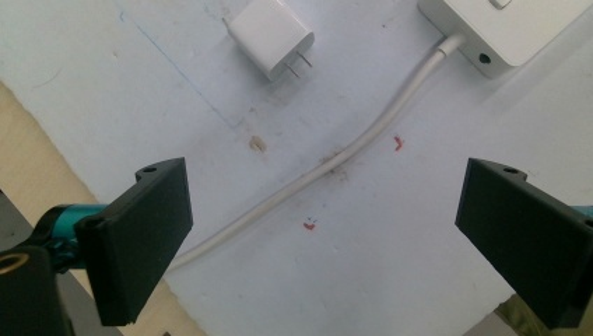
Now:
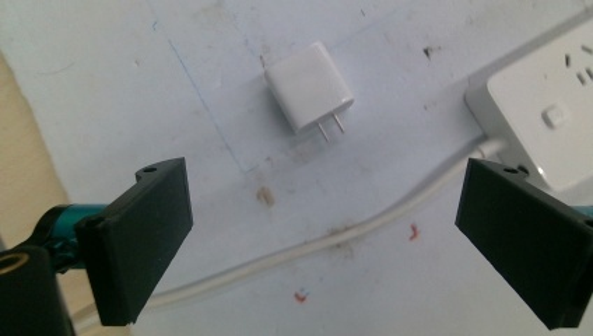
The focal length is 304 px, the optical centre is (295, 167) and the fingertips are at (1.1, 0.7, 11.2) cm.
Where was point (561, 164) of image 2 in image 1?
[516, 39]
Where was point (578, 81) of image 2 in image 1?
out of view
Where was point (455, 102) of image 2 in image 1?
[410, 13]
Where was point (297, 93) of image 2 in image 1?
[260, 40]
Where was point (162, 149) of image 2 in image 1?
[156, 125]
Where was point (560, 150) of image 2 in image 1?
[512, 28]
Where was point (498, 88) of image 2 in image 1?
out of view
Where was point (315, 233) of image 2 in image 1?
[309, 165]
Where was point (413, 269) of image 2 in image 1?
[405, 176]
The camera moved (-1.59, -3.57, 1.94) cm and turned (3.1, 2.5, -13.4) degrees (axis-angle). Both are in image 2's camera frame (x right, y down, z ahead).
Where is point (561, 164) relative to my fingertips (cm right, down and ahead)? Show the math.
Same point in image 1: (516, 39)
Lens distortion: small
With the camera's turn undone = (516, 39) rotated by (-3.1, -2.5, 13.4) degrees = (513, 112)
Shift in y = 112 - 164 = -52 px
Pixels from centre = 112 - 167 = -55 px
Depth = (focal length * move down - pixels from centre * move ahead) / shift = (304 * (-3.57) - (-55) * 1.94) / (-52) = (-1085.28 - (-106.7)) / (-52) = -978.58 / (-52) = 18.8 cm
Right of the camera: about 16.7 cm
Down from the camera: about -0.2 cm
Offset = (right, down, depth) - fingertips = (16.7, -0.2, 18.8) - (1.1, 0.7, 11.2) = (15.6, -0.9, 7.6) cm
Would closing now pinch that exact spot? no
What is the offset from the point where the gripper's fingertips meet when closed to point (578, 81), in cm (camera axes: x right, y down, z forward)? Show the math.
Same point in image 1: out of view, so can't triangulate
Depth: about 19.2 cm
Right of the camera: about 18.1 cm
Down from the camera: about -5.4 cm
Offset = (right, down, depth) - fingertips = (18.1, -5.4, 19.2) - (1.1, 0.7, 11.2) = (17.0, -6.1, 8.0) cm
Would closing now pinch that exact spot? no
